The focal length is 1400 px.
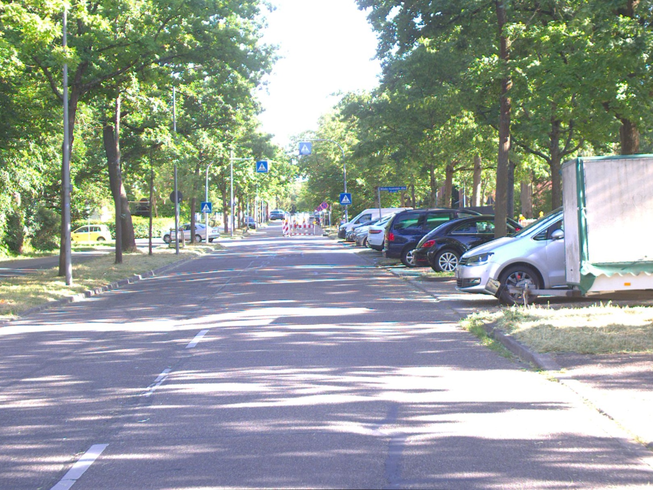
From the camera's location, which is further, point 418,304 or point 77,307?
point 77,307

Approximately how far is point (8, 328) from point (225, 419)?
12432 mm

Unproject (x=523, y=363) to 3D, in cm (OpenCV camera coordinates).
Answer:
(210, 125, 1486)

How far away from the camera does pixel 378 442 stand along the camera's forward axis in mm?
9765

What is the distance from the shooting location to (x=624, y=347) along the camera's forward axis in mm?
14784

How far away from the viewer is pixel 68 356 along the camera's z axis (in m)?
17.2

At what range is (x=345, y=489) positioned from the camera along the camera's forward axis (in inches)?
317

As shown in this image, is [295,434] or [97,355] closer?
[295,434]

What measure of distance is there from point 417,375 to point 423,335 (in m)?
4.50

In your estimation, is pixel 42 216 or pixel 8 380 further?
pixel 42 216

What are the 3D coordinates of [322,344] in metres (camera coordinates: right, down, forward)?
(-0.05, 1.22, 17.26)

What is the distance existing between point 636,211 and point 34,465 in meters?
12.8

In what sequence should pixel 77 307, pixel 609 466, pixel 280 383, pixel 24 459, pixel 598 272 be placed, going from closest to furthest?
pixel 609 466 → pixel 24 459 → pixel 280 383 → pixel 598 272 → pixel 77 307

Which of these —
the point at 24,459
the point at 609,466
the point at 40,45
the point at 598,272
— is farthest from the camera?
the point at 40,45

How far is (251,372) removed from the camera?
14.2 metres

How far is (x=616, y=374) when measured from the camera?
13382 mm

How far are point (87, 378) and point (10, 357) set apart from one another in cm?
317

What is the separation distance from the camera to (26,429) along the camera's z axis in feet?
35.8

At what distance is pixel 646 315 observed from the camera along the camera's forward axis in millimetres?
18267

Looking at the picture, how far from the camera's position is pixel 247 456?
9.22m

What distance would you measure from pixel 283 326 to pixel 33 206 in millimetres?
43510

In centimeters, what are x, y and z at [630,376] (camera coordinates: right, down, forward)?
(291, 125, 1341)

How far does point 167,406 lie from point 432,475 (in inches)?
150
